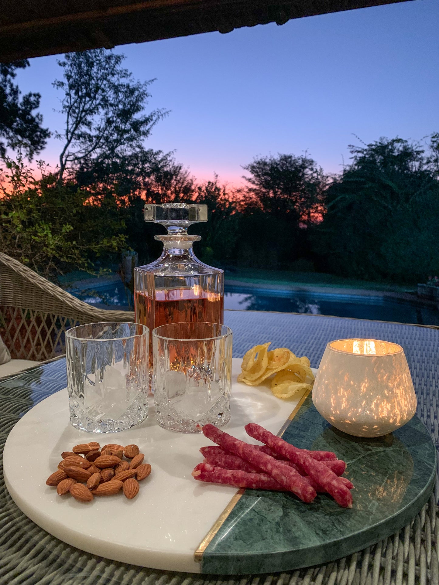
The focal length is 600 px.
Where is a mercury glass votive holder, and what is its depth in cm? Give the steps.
Pixel: (364, 386)
Opposite edges: (322, 360), (411, 417)
Size in the image = sqrt((411 - 322)**2 + (417 - 360)**2) = 106 px
True size ~ 9.7 cm
Distance = focal length * true size / size in the image = 600 * 9.7 / 106 = 54.9 cm
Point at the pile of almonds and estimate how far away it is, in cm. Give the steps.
Pixel: (99, 471)
Opposite edges: (48, 477), (150, 465)
Size in the image = sqrt((150 - 48)**2 + (477 - 465)**2) = 103 px
True size ~ 8.3 cm
Distance = focal length * true size / size in the image = 600 * 8.3 / 103 = 48.3 cm
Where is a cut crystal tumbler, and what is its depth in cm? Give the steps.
Pixel: (108, 376)
Opposite edges: (105, 432), (109, 323)
Size in the image = sqrt((109 - 105)**2 + (432 - 323)**2) = 109 px
True size ~ 10.4 cm
Distance = focal length * true size / size in the image = 600 * 10.4 / 109 = 57.2 cm
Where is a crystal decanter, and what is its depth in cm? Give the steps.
Pixel: (177, 273)
Opposite edges: (176, 203), (178, 321)
Size in the image = sqrt((178 - 176)**2 + (321 - 203)**2) = 118 px
True size ~ 13.5 cm
Distance = focal length * true size / size in the image = 600 * 13.5 / 118 = 68.6 cm
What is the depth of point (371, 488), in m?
0.482
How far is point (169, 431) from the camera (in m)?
0.570
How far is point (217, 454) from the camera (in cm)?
50.7
